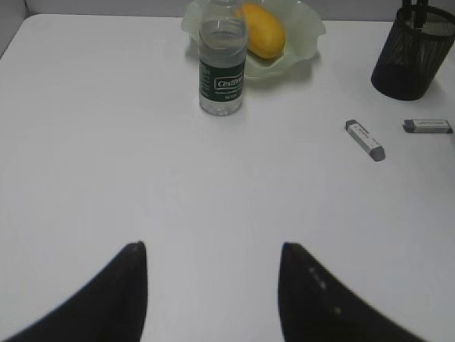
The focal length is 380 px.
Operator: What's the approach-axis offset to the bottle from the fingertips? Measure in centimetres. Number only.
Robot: 36.5
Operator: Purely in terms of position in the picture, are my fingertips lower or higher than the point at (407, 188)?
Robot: lower
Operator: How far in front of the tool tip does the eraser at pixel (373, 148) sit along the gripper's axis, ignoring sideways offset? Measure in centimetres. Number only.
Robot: 34.7
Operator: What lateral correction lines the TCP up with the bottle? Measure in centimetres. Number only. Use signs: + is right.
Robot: 1.8
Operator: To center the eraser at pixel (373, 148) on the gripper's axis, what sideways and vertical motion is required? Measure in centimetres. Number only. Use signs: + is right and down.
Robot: 20.1, 7.6
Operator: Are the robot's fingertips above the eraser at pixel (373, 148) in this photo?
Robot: no
